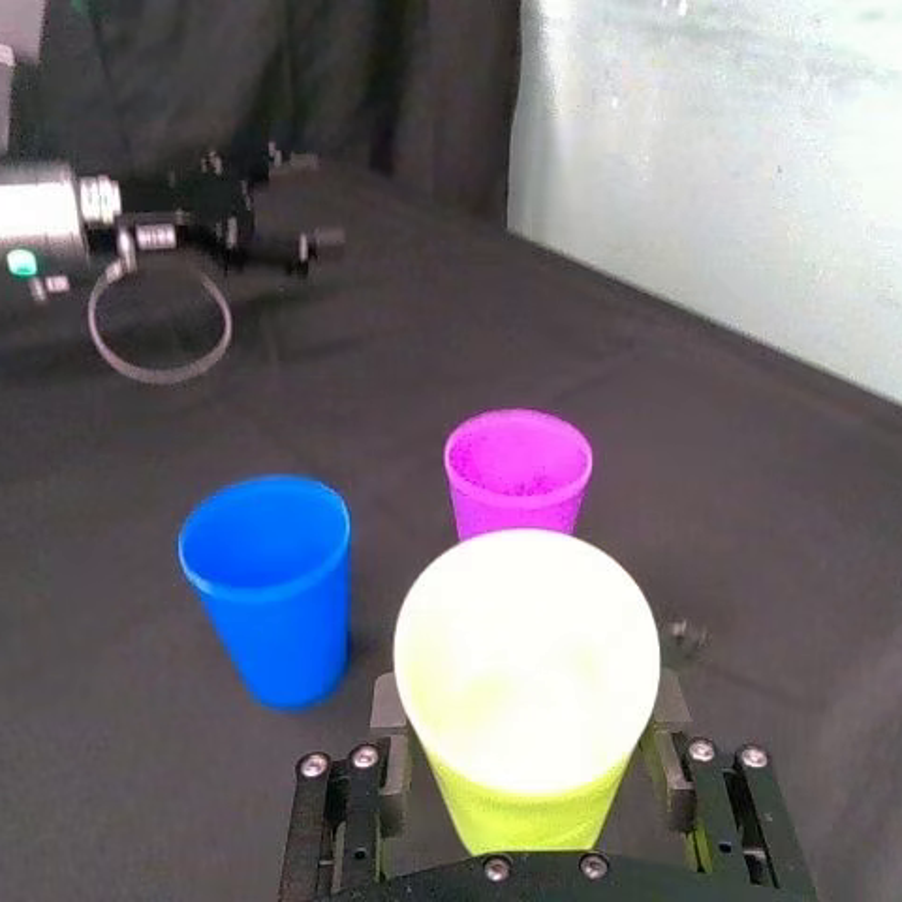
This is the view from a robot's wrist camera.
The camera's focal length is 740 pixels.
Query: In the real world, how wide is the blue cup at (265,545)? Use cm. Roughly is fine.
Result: around 6 centimeters
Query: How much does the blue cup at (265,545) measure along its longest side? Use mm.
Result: around 94 millimeters
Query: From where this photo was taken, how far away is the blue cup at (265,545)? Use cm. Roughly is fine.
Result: around 31 centimeters
